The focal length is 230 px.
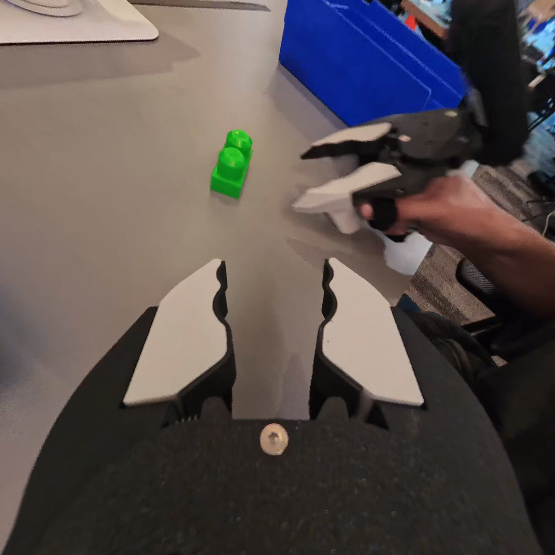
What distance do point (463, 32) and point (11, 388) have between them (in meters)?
0.332

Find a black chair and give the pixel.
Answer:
[477, 279]

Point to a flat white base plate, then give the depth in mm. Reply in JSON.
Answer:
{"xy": [90, 24], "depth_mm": 298}

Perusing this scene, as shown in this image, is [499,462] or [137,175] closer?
[499,462]

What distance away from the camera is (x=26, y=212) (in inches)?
7.07

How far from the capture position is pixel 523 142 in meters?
0.173

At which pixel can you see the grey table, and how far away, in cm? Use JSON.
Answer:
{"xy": [105, 180], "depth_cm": 21.3}

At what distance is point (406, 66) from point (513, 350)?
528 millimetres

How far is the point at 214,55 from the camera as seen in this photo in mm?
368

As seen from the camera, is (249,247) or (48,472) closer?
(48,472)

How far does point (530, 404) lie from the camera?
21.7 centimetres

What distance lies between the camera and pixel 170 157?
0.249m

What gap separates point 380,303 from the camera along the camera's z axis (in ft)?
0.301

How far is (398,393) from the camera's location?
61mm

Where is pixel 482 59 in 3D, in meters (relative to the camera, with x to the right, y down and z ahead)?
(0.123, -0.130, 0.139)

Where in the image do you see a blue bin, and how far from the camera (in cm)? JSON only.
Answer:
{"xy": [360, 66], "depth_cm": 34.0}

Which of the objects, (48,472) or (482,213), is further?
(482,213)

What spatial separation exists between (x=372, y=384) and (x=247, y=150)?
251 mm

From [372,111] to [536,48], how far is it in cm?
221.5

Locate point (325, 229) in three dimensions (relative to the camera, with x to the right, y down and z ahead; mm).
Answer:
(57, -57, 276)

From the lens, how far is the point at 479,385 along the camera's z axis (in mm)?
274
